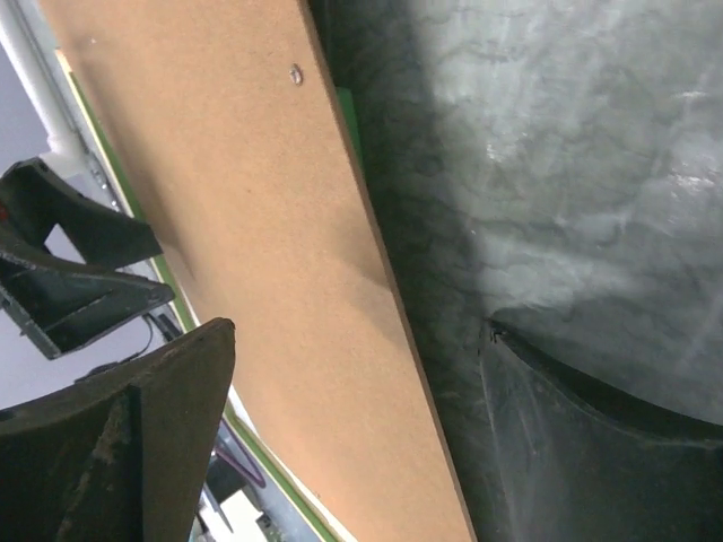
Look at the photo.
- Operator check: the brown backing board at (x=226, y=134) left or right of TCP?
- Left
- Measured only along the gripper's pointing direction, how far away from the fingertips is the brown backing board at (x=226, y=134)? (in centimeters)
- Approximately 8.3 centimeters
